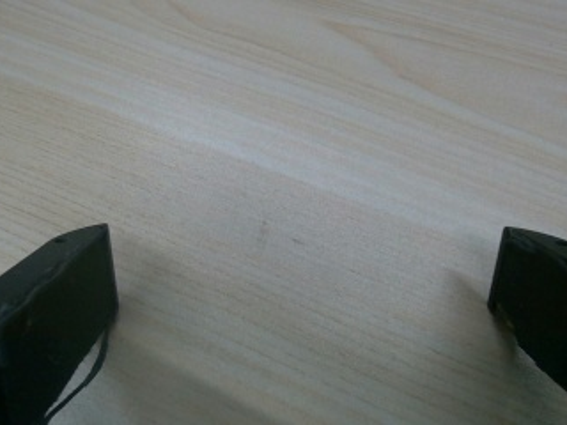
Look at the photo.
### Point (x=286, y=257) is how far from the camera? Reply in plain English.
I'd estimate 4.1 in.

### Say the depth of point (x=46, y=262). Reply in plain English.
Looks like 2.5 in.

### Compared with point (x=194, y=174), is point (x=505, y=317) farther from the camera? Yes or no?
no

### Estimate how far from the lens point (x=381, y=319) is. Reply in plain English.
3.9 in from the camera.

